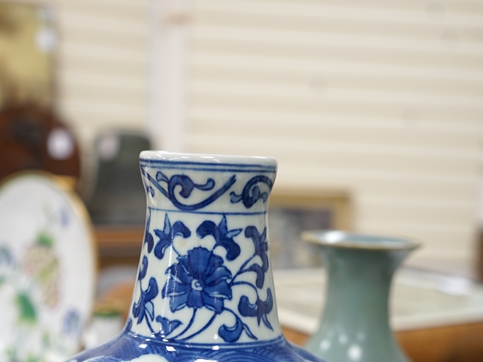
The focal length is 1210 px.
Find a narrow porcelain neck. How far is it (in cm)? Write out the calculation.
Pixel: (205, 251)
Endpoints: (205, 155), (205, 343)
Size in the image = 343 − 155 = 188 px
Actual size ≈ 9.4 cm
Distance from the camera = focal length × actual size / size in the image = 1210 × 9.4 / 188 = 60.5 cm
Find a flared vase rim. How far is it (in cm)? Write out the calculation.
Pixel: (208, 159)
Endpoints: (140, 156), (276, 162)
Size in the image = √((276 − 140)² + (162 − 156)²) = 136 px
Actual size ≈ 6.6 cm
Distance from the camera = focal length × actual size / size in the image = 1210 × 6.6 / 136 = 58.7 cm
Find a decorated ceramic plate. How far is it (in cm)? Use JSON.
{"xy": [28, 278], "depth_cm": 110.1}
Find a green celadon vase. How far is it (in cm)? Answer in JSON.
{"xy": [384, 359], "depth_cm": 82.0}
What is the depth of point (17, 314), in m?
1.110
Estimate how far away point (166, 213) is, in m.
0.609
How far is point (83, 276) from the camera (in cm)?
103.0
